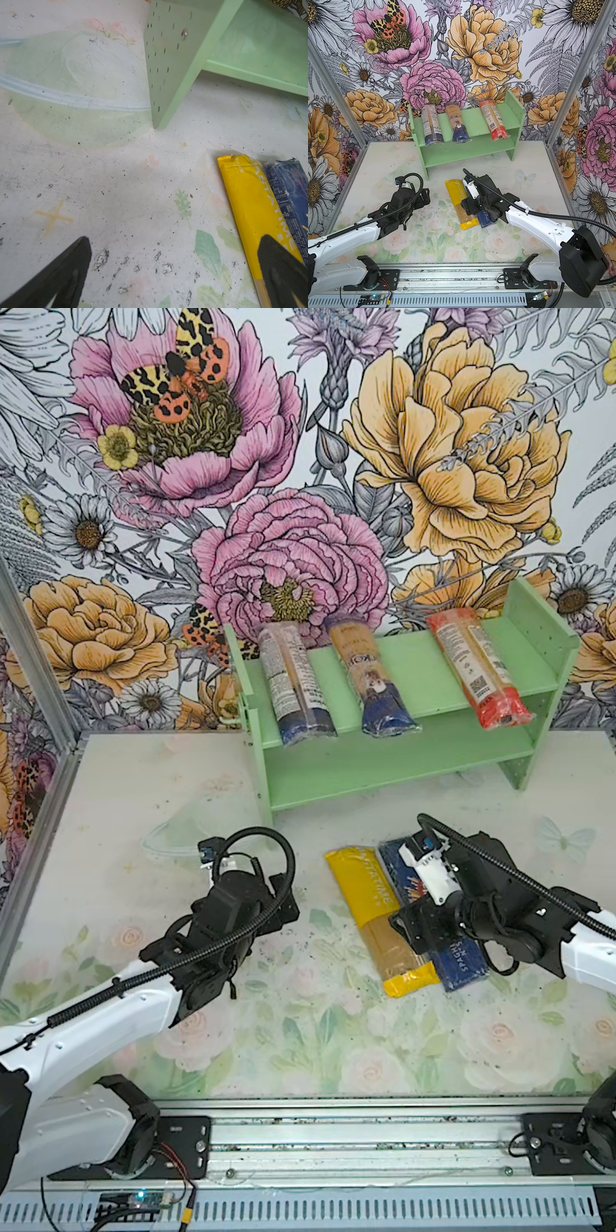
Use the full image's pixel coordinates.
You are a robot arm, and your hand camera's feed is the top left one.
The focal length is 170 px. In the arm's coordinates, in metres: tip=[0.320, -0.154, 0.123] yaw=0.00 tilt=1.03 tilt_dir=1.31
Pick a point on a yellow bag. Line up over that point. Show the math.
Yellow bag: at (249, 202)
Going straight down, the gripper lands at: (132, 250)
Gap right in the picture: about 0.146 m
Gap up in the picture: about 0.052 m
Picture right, in the arm's axes = (cos(yaw), sin(yaw)) = (cos(0.00), sin(0.00)) = (1.000, 0.000)
Picture up, in the arm's axes = (-sin(yaw), cos(yaw)) = (0.000, 1.000)
Move = gap right * picture right + gap up * picture up = 0.146 * (1.000, 0.000) + 0.052 * (0.000, 1.000) = (0.146, 0.052) m
Goal = tip + move = (0.320, -0.154) + (0.146, 0.052) = (0.466, -0.102) m
Distance to move = sqrt(0.146^2 + 0.052^2) = 0.155 m
Lined up to begin with (within 0.02 m)? 0.155 >= 0.02, so no
